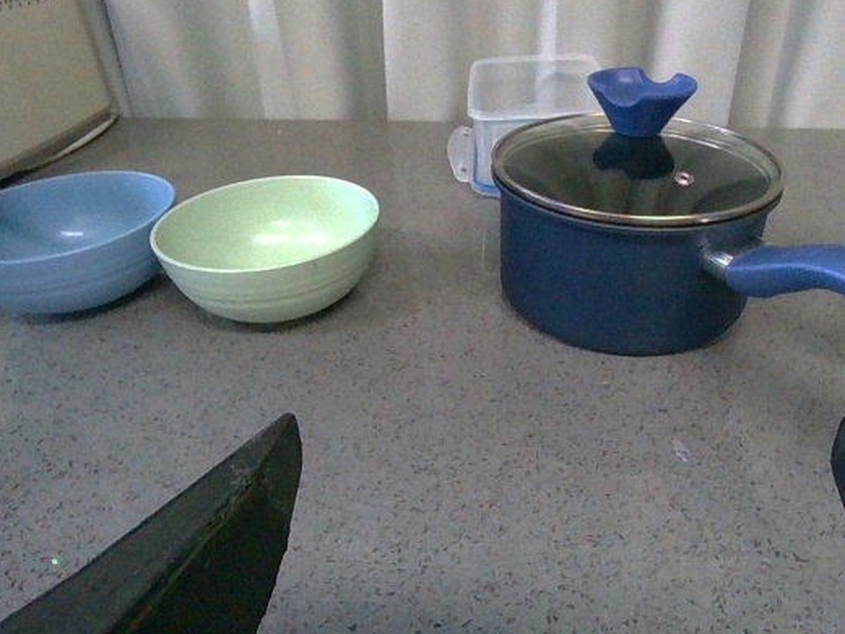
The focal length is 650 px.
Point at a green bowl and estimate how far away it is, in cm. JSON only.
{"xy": [270, 247], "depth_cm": 44.8}
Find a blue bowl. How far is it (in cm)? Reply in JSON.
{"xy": [51, 262], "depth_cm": 35.3}
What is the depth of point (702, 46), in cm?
69.5
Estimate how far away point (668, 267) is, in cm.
32.8
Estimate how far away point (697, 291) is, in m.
0.340
